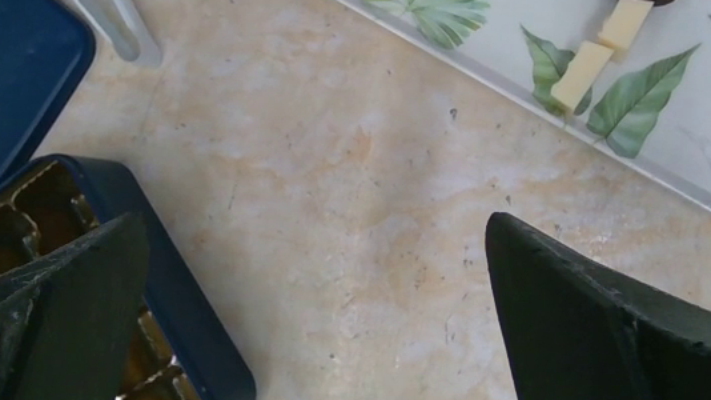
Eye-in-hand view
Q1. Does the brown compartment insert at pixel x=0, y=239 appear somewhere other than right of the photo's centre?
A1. Yes

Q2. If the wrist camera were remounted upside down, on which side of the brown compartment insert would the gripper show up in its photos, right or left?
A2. Left

